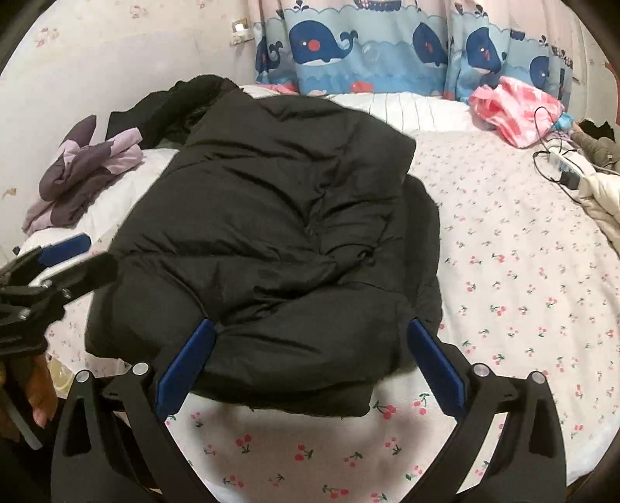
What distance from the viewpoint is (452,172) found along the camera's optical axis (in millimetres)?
410

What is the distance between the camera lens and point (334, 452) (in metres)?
0.130

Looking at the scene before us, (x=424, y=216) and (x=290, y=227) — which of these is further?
(x=424, y=216)

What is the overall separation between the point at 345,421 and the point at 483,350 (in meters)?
0.146

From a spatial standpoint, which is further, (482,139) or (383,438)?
(482,139)

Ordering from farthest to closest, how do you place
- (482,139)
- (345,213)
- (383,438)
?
1. (482,139)
2. (345,213)
3. (383,438)

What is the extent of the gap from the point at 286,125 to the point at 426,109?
32.27 inches

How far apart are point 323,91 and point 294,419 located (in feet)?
4.185

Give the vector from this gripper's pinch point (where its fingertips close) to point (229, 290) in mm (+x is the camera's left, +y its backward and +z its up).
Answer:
(47, -5, 14)

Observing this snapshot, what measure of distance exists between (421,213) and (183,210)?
0.830 feet

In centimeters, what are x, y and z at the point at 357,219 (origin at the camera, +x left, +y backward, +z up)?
(-4.5, -20.1, 2.9)

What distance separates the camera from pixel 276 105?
222 millimetres

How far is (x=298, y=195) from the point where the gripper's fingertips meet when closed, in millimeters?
105

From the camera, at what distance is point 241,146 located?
196 mm

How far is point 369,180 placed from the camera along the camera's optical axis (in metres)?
0.208

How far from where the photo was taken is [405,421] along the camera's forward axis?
138 mm

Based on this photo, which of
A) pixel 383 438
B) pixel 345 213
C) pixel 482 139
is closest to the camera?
pixel 383 438

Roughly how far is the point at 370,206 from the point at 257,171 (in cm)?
10.4

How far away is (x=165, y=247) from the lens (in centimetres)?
13.5

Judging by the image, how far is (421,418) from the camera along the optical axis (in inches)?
5.35

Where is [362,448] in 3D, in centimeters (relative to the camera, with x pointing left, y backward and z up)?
(-4.3, -12.9, -14.6)

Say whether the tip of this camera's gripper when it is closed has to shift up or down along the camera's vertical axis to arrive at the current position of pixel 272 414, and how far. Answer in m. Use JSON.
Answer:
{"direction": "down", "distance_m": 0.095}

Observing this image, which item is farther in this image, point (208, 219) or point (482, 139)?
point (482, 139)

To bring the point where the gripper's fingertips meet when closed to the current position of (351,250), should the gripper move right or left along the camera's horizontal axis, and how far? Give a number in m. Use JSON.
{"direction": "right", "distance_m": 0.034}

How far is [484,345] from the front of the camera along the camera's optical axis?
0.552ft

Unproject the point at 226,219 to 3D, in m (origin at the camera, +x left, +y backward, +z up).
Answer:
(0.055, -0.157, 0.024)

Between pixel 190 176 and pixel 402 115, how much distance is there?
0.835 m
